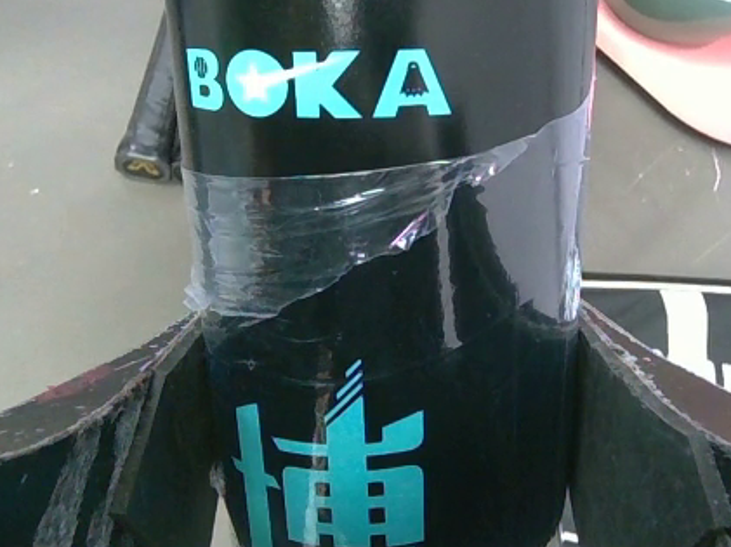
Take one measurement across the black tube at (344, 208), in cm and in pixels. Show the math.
Actual size ≈ 5.6 cm
Opposite edges: (190, 208), (579, 208)
Size in pixels = 579 − 190 = 389 px
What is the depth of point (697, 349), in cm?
39.7
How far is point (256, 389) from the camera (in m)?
0.096
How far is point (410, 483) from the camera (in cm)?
9.7
